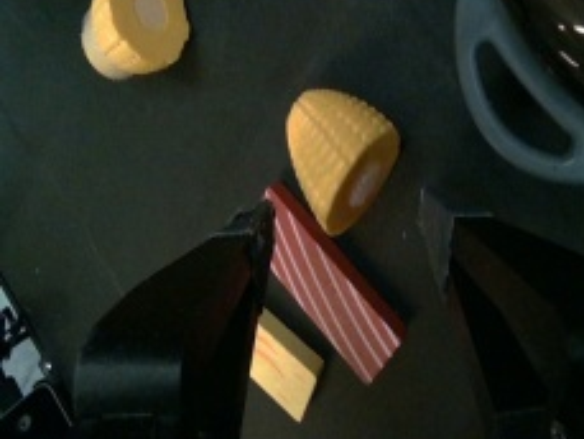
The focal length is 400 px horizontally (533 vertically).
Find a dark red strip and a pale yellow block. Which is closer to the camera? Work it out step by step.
Dark red strip: pixel (340, 284), depth ≈ 17.4 cm
Pale yellow block: pixel (286, 366), depth ≈ 19.4 cm
Depths: 17.4 < 19.4
Answer: dark red strip
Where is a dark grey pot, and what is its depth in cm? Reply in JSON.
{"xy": [575, 19], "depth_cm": 8.6}
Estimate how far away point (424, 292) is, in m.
0.168
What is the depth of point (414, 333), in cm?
17.3
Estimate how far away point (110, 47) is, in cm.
17.4
